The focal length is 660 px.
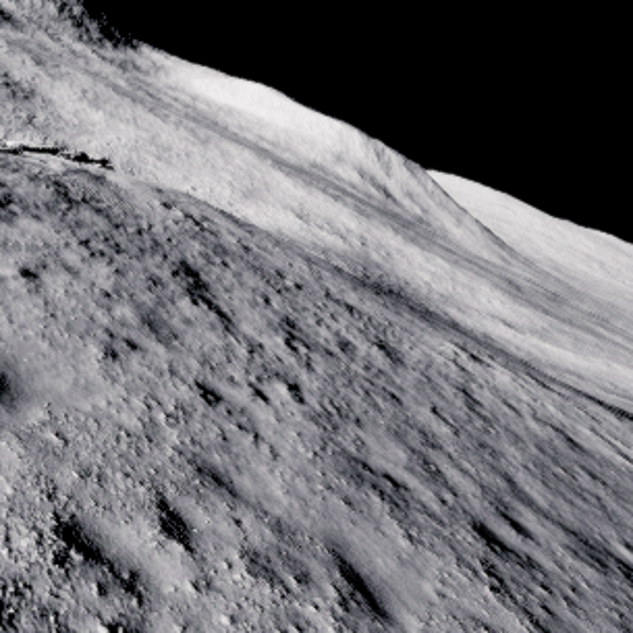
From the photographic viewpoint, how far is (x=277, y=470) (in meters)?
7.99

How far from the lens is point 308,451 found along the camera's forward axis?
893 centimetres

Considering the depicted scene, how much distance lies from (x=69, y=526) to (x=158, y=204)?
59.4 ft

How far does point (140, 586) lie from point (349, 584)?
2.27 meters

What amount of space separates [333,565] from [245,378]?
4.12 meters

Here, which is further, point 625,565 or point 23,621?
point 625,565

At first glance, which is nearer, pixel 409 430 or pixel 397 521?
pixel 397 521

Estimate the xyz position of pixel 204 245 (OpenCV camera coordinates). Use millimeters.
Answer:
(-3309, -2048, 18805)

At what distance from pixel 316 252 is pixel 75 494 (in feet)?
228

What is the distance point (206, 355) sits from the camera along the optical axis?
1043 centimetres

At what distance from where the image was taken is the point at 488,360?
22.8 metres

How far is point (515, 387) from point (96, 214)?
502 inches

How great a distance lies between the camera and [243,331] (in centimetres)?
1268

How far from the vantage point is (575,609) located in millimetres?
8464

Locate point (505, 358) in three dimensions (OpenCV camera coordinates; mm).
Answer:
(6909, 1513, 26465)

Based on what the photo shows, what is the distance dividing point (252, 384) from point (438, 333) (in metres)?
14.1

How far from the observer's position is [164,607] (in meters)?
4.99

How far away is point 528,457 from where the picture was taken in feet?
44.9

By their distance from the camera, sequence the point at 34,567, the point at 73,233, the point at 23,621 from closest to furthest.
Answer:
1. the point at 23,621
2. the point at 34,567
3. the point at 73,233

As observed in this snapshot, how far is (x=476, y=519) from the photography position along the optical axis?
31.3 ft

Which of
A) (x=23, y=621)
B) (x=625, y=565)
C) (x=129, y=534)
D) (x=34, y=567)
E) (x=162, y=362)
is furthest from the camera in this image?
(x=625, y=565)

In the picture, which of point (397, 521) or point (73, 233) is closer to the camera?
point (397, 521)

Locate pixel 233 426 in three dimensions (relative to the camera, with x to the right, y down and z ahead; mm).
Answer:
(-1110, 1401, 8513)
